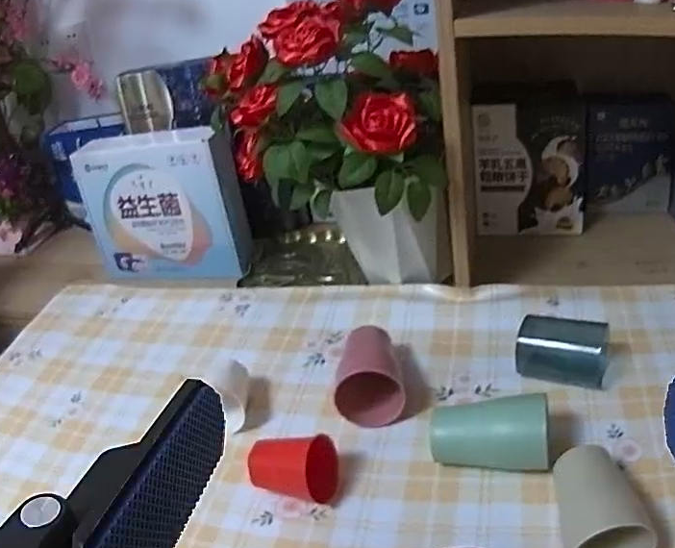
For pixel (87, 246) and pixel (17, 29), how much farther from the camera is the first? 18.5 cm
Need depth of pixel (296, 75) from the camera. 62.8 cm
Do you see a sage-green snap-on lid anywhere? no
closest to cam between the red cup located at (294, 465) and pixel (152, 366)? the red cup located at (294, 465)
